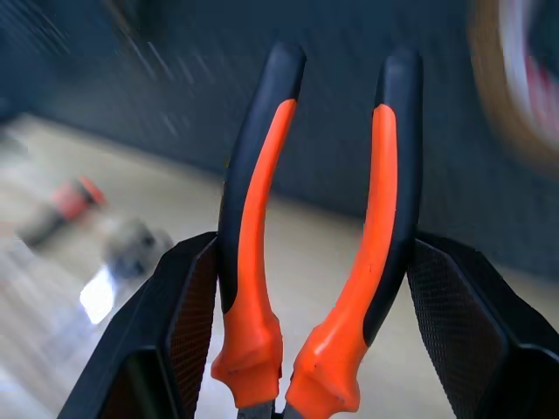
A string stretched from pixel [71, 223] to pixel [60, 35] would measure 19 centimeters.
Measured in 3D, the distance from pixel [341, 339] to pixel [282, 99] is 6 centimeters.
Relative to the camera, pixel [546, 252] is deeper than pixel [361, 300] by 14 centimeters.
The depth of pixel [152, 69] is 30 centimeters.
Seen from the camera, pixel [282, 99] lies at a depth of 9 centimeters.
